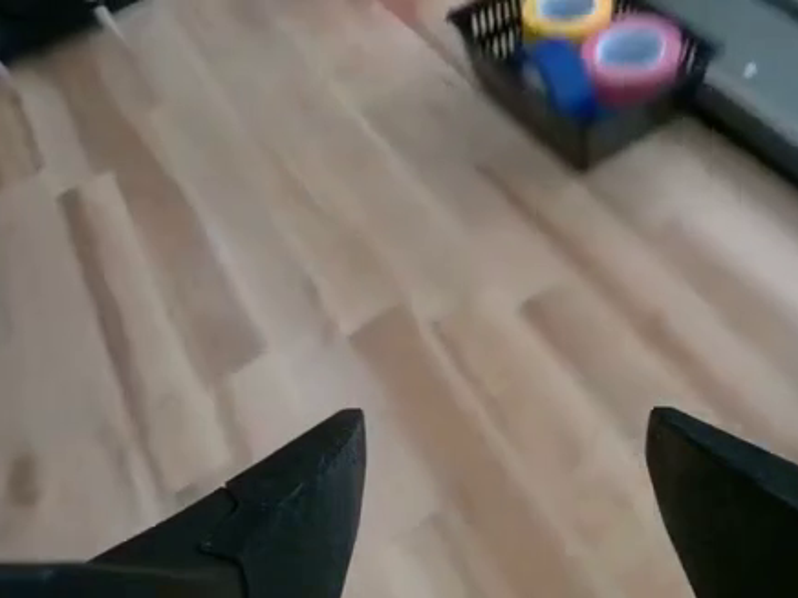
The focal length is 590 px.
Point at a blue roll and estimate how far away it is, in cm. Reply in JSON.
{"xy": [551, 70], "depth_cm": 35.9}
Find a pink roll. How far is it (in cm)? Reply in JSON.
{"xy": [634, 48], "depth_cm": 37.5}
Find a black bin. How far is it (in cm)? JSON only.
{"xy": [588, 143], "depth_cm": 35.7}
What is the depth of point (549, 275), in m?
0.356
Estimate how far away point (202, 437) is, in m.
0.332
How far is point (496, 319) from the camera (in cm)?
34.6
